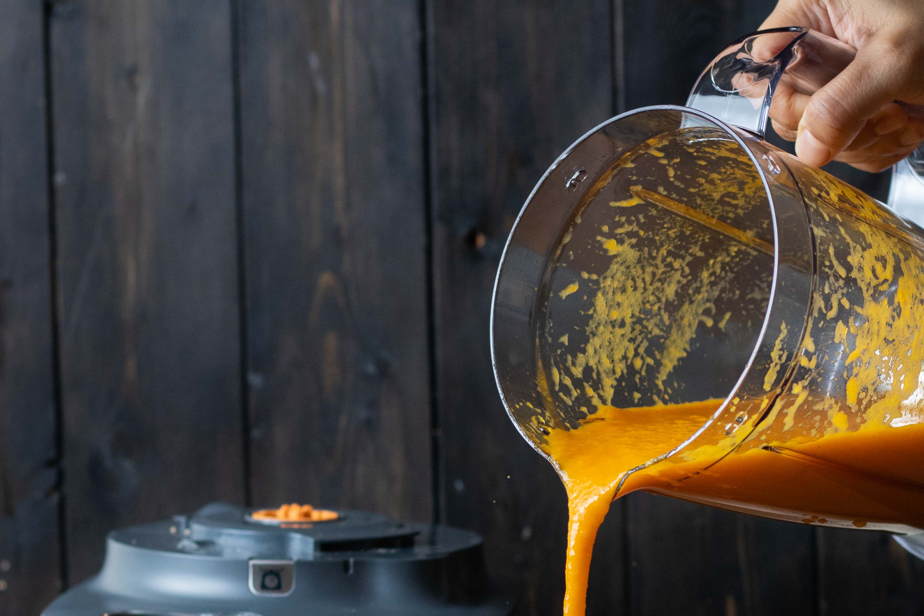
Query: Looking at this photo, is the grey plastic lid located at (281, 593) farther from the camera than the spot at pixel (850, 381)?
Result: Yes
Query: Compute the depth of the spot at pixel (477, 468) in camera coordinates. In m, please. Just the number.
Result: 1.33
Query: From the camera, how far is the spot at pixel (618, 16)? In m, please. Just the number.
Result: 1.31
Query: Estimate, in the real 3D scene, the distance from the spot at pixel (618, 16) to the grey plastic lid located at (281, 593). In m, please. Just the number.
Result: 0.42
Query: Find the distance between the spot at pixel (477, 468) and the spot at pixel (334, 478). In m, please. Just the number.
Result: 0.08
Query: depth from camera for the spot at pixel (334, 478)
In m, please. Just the number.
Result: 1.33
